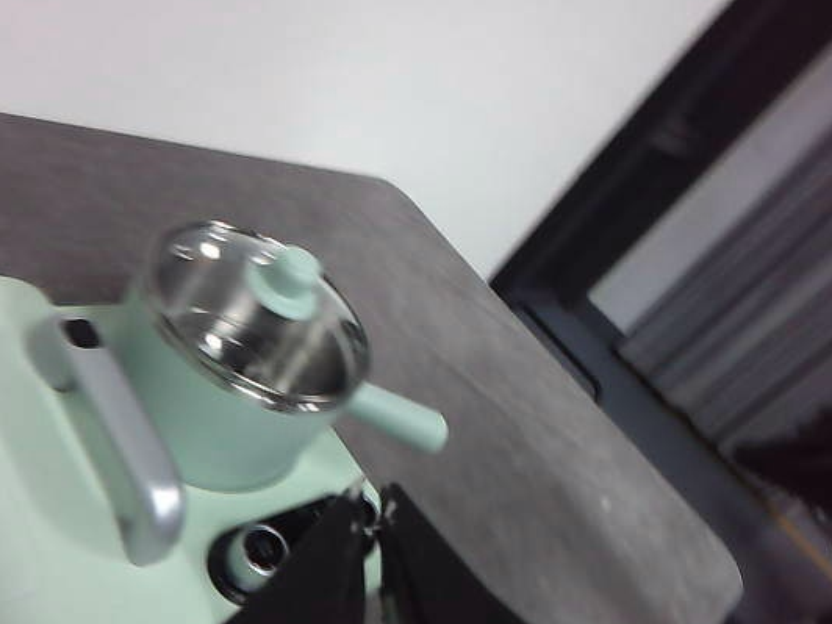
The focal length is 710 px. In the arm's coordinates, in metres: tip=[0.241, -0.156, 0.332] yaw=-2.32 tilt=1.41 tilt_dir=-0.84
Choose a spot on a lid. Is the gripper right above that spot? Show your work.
Lid: pixel (244, 302)
Where the gripper would land: below the image
Error right in the image: about -0.015 m
Error up in the image: about 0.284 m
Image right, in the arm's axes = (cos(yaw), sin(yaw)) = (cos(-2.32), sin(-2.32)) = (-0.681, -0.732)
Image up, in the arm's axes = (-sin(yaw), cos(yaw)) = (0.732, -0.681)
Move = error right * image right + error up * image up = -0.015 * (-0.681, -0.732) + 0.284 * (0.732, -0.681) = (0.218, -0.182) m
Goal = tip + move = (0.241, -0.156) + (0.218, -0.182) = (0.459, -0.338) m
Length of the move = sqrt(0.218^2 + (-0.182)^2) = 0.284 m
Lined up (within 0.02 m)? 0.284 >= 0.02, so no
